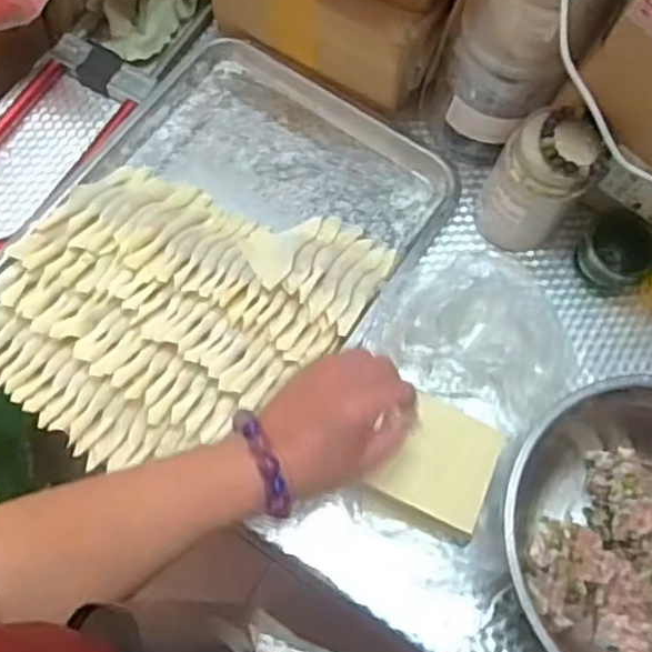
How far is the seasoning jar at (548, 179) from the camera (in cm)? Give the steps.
Edge pixels: (586, 119), (486, 242)
Real size ≈ 13.4 cm
Size in pixels = sqrt((586 - 486)^2 + (242 - 119)^2) = 159 px
Focal length ≈ 780 px
Depth = focal length * real size / size in pixels = 780 * 13.4 / 159 = 65.7 cm
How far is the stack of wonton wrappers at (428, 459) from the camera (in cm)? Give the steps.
Edge pixels: (367, 478), (474, 531)
Real size ≈ 9.3 cm
Size in pixels = sqrt((474 - 367)^2 + (531 - 478)^2) = 119 px
Depth = focal length * real size / size in pixels = 780 * 9.3 / 119 = 61.0 cm
